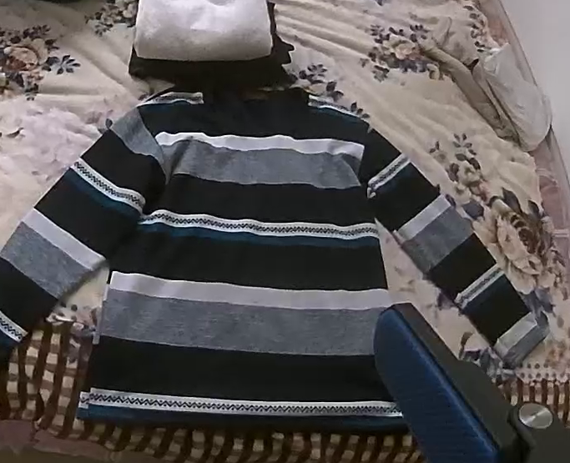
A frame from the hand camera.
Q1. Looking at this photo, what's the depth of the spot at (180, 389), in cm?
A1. 67.1 centimeters

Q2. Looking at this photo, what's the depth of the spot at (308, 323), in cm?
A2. 76.0 centimeters

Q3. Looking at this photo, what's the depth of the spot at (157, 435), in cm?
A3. 66.4 centimeters

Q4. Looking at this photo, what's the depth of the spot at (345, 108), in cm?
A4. 98.2 centimeters

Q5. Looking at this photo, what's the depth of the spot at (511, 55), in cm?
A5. 111.3 centimeters

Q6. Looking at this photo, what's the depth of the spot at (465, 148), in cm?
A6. 101.6 centimeters

